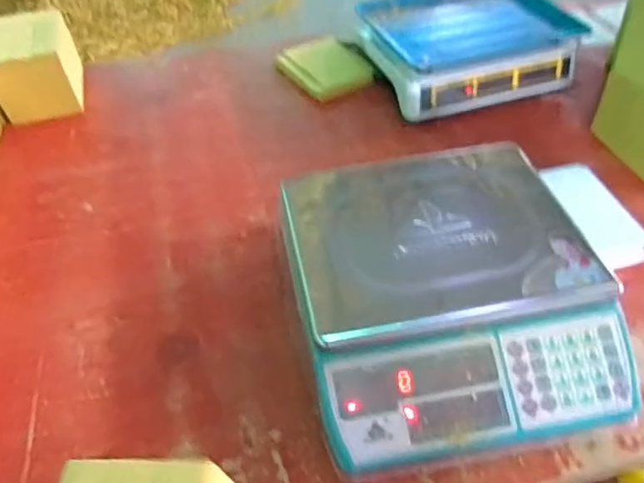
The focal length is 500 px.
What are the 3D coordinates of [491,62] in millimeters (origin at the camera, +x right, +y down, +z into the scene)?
(269, -284, 800)

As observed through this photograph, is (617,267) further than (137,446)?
Yes

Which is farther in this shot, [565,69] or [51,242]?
[565,69]

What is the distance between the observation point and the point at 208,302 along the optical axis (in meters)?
0.596

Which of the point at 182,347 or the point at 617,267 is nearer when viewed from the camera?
the point at 182,347

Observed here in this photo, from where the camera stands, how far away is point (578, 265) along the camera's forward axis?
0.498 metres

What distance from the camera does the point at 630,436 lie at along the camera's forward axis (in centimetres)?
49.2

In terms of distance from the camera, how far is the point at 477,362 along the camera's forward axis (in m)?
0.471

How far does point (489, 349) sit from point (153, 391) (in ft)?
1.109

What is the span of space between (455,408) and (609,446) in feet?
0.527

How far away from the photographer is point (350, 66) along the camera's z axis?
0.911m

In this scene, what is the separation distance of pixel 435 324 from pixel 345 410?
0.114m

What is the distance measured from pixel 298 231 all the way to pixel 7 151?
559 mm

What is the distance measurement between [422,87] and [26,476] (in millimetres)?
693

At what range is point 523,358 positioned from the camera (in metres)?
0.477

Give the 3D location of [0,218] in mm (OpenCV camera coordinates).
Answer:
(-446, -32, 684)

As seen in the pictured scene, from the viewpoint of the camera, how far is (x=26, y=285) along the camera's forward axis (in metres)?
0.609

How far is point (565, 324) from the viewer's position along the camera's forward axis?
19.02 inches

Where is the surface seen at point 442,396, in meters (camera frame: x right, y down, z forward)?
(0.109, 0.140, 0.463)

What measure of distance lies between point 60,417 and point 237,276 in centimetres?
23.8

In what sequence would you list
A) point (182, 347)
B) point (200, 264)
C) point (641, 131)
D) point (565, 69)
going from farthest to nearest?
point (565, 69) > point (641, 131) > point (200, 264) > point (182, 347)

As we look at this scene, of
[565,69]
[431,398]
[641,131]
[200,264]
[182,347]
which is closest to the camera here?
[431,398]

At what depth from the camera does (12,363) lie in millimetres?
544
